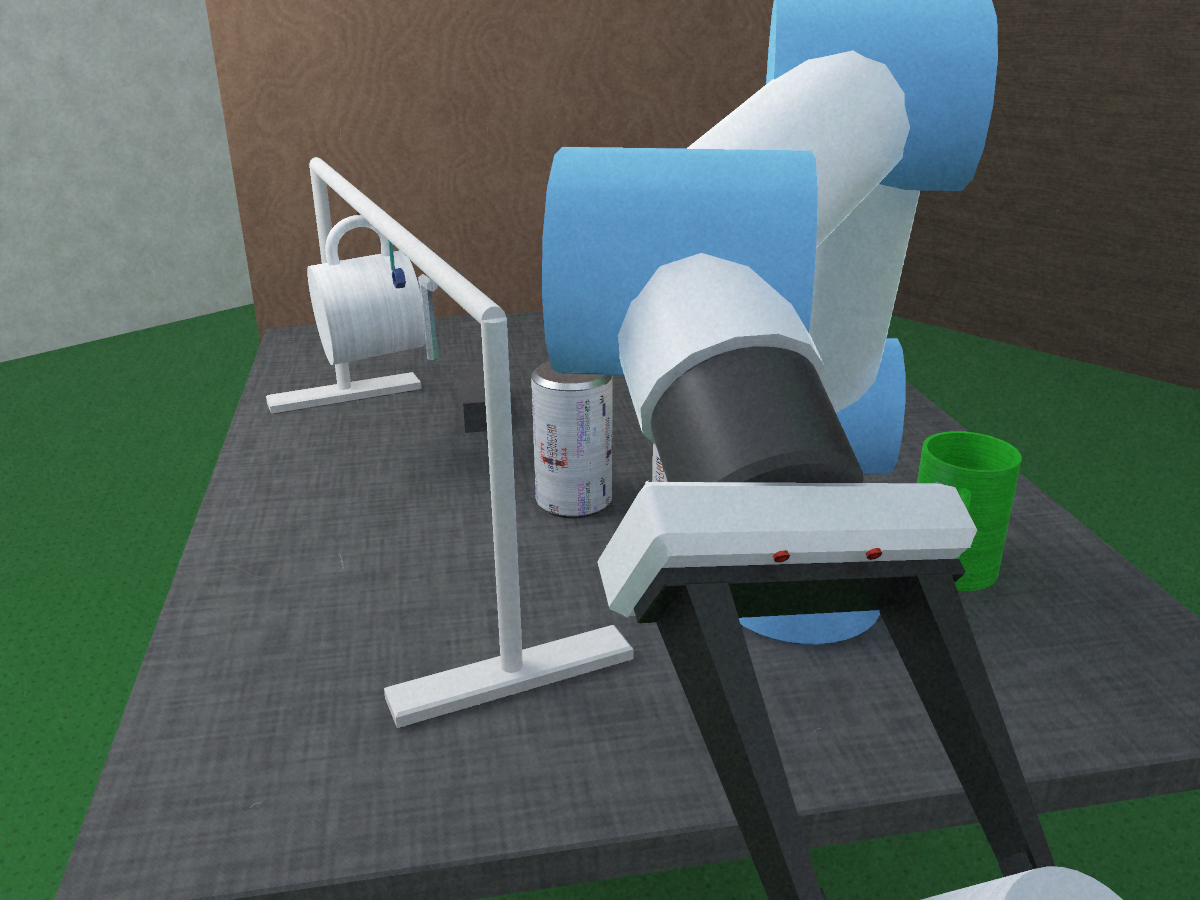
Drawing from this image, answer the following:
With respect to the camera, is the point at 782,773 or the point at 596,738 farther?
the point at 596,738

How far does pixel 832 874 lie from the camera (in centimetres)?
128.8

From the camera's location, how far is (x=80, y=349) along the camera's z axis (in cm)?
308.7

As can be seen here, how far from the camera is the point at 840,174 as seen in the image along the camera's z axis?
0.416m

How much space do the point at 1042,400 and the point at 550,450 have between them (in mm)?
2255

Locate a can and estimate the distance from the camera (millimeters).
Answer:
(572, 441), 803 millimeters

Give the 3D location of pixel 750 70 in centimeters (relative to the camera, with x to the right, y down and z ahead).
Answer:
(19.0, -48.0, 126.1)

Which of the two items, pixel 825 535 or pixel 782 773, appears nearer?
pixel 782 773

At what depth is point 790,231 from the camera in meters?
0.352

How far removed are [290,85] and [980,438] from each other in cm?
88.3

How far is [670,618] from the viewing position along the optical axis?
29.6cm

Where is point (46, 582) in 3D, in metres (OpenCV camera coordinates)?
(-1.061, 0.254, 1.911)

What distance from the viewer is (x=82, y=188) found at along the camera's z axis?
300.2cm

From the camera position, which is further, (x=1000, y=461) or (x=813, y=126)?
(x=1000, y=461)

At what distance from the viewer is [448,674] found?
635mm

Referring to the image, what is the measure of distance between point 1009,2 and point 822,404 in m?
2.956

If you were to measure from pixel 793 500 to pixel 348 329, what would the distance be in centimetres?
59.0

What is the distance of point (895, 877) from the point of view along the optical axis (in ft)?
4.210
